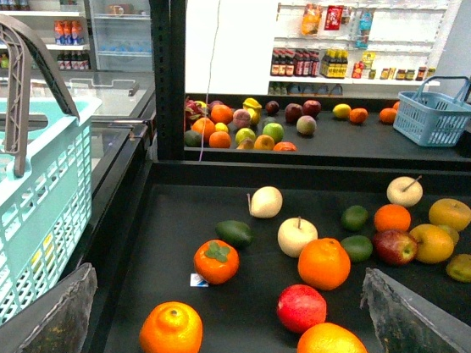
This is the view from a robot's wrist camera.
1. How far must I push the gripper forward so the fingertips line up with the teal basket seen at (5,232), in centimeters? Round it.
17
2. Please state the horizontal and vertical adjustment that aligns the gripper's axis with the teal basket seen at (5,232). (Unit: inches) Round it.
left 7, down 4
